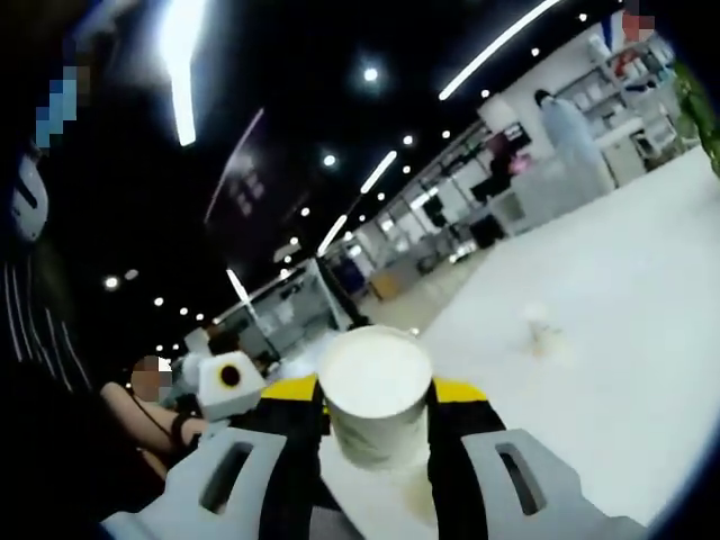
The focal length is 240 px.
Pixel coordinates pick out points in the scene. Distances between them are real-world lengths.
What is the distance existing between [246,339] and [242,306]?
0.825 m

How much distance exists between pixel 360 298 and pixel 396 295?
0.883 meters

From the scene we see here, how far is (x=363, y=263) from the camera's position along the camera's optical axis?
221.61 inches

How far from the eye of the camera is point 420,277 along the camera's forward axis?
18.284ft

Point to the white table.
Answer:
[630, 338]

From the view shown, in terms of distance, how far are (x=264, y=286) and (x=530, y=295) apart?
5988mm

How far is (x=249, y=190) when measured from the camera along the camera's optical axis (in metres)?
0.645

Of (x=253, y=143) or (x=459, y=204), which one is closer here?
(x=253, y=143)

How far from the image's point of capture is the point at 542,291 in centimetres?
47.7

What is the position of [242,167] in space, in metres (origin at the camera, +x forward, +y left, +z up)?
(0.620, 0.409, 0.337)

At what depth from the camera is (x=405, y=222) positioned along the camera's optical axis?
5.495 meters

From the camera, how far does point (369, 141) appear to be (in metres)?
3.646

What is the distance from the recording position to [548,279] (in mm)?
501

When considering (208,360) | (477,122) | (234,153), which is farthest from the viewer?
(477,122)

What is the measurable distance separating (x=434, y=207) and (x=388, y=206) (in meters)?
1.257

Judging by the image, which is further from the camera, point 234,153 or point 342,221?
point 342,221

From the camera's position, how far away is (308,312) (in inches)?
228.01

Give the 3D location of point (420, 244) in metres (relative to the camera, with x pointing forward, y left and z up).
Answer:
(5.506, -1.123, 0.683)

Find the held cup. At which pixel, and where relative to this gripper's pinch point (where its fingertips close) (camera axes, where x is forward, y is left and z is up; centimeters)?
(375, 394), offset (-3.5, 1.0, 0.4)
